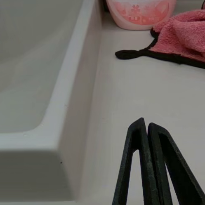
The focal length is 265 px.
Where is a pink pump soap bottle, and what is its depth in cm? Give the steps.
Location: (140, 7)
Edges: (109, 10), (173, 10)
Apparent size = 173 - 109 = 64 px
Actual size ≈ 9.5 cm
Distance = focal length · actual size / apparent size = 265 · 9.5 / 64 = 39.3 cm
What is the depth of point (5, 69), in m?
0.409
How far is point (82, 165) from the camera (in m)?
0.218
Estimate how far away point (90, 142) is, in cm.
23.9
